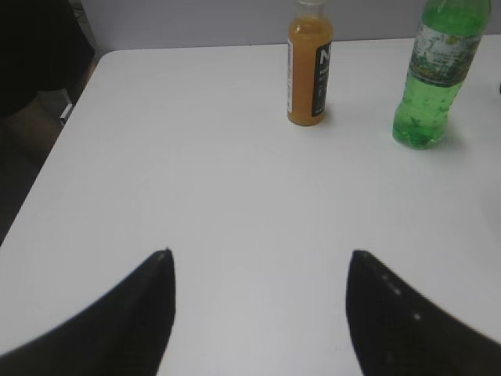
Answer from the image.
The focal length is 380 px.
Report the distance the sprite bottle at pixel [452, 23] lies ahead of the fingertips along the gripper's heading.
Answer:
Estimated 27.0 cm.
The sprite bottle at pixel [452, 23] sideways from the fingers: how far?
Answer:
17.4 cm right, approximately.
Going by the picture from the wrist, should the gripper shift up or shift down to point at the sprite bottle at pixel [452, 23]?
Answer:
Head up to aim at the sprite bottle at pixel [452, 23].
